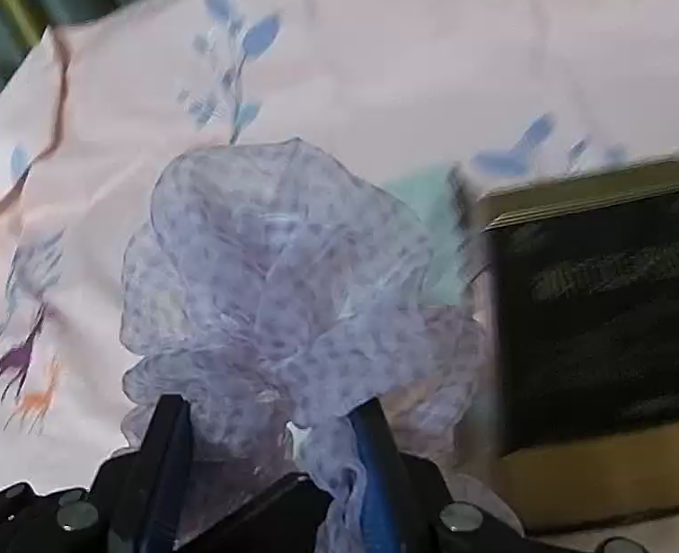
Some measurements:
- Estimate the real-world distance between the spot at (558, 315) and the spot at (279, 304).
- 132 mm.
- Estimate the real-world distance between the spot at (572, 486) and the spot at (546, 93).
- 391 mm.
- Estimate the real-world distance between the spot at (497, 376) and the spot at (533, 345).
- 18 mm.
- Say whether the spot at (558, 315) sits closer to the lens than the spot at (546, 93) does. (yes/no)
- Yes.
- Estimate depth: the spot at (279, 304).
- 109 mm.
